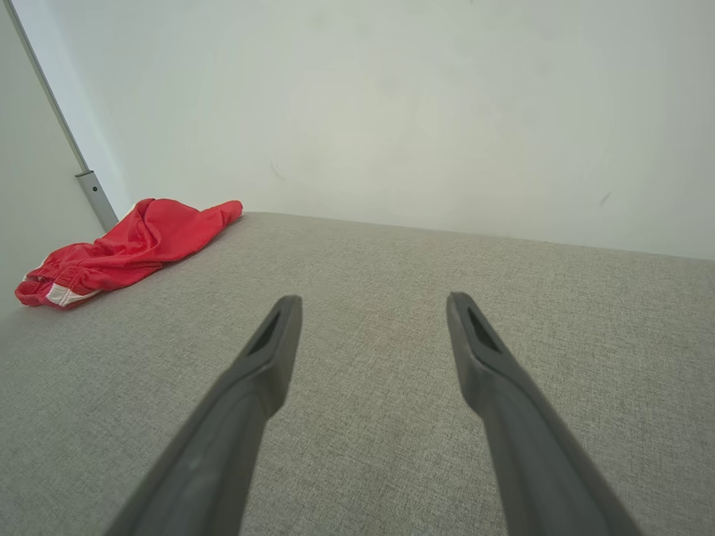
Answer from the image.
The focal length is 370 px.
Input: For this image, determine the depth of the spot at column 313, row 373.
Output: It's 237 millimeters away.
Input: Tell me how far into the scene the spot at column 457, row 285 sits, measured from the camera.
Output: 298 millimeters, roughly.
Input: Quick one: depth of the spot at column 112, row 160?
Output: About 1014 millimeters from the camera.
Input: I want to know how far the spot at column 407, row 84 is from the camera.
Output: The spot at column 407, row 84 sits about 529 millimeters away.
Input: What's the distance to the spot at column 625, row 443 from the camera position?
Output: Looks like 156 millimeters.
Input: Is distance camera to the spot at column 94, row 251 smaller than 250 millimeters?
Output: no
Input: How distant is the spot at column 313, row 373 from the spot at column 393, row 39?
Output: 478 millimeters or so.
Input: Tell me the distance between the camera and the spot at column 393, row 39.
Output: The depth is 513 millimeters.
